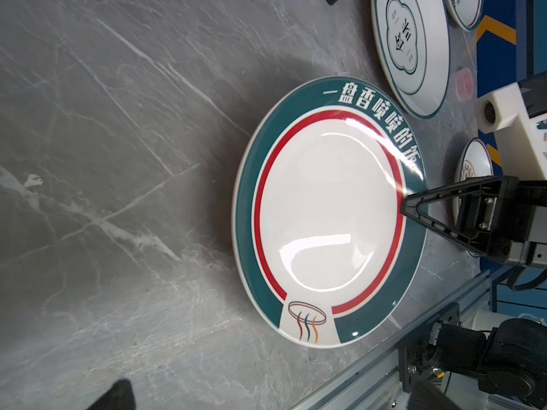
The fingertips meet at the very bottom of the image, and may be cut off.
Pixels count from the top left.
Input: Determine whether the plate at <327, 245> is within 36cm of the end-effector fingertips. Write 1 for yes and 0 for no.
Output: 1
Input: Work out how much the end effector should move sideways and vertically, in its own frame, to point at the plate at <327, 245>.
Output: right by 5.0cm; down by 3.3cm
